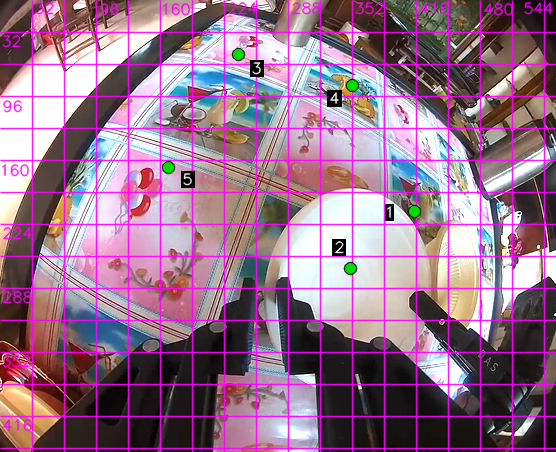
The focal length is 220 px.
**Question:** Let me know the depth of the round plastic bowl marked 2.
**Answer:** 17.7 centimetres.

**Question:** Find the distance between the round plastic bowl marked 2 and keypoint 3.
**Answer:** 31.3 centimetres.

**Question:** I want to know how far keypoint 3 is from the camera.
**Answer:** 24.2 centimetres.

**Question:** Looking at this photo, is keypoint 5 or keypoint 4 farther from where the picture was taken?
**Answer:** Keypoint 4.

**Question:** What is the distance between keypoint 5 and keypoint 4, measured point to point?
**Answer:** 30.8 centimetres.

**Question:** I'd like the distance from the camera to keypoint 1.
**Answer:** 25.0 centimetres.

